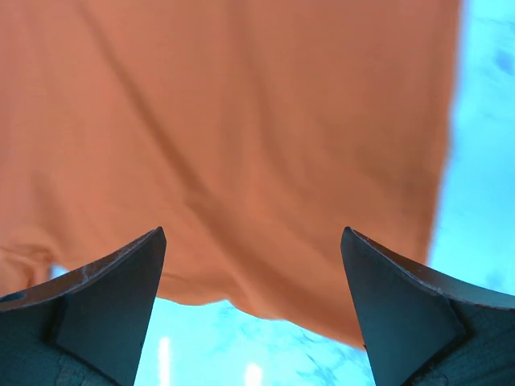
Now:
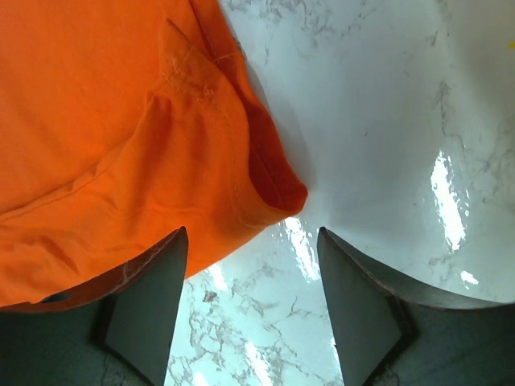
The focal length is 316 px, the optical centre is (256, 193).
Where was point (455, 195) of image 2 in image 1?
out of view
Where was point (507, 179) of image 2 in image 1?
out of view
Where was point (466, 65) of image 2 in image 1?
out of view
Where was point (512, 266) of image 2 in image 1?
out of view
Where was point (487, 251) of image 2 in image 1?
out of view
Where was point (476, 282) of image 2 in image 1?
out of view
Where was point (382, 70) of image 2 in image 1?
out of view
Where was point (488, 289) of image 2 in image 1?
out of view
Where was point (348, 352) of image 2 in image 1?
on the gripper
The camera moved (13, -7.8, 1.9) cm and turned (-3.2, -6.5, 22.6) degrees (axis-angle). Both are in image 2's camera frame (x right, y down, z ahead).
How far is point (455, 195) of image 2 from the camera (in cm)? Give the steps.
Same point in image 1: out of view, so can't triangulate
Depth ≈ 13.4 cm
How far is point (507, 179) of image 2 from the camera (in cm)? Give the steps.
Same point in image 1: out of view, so can't triangulate
Depth ≈ 12.5 cm
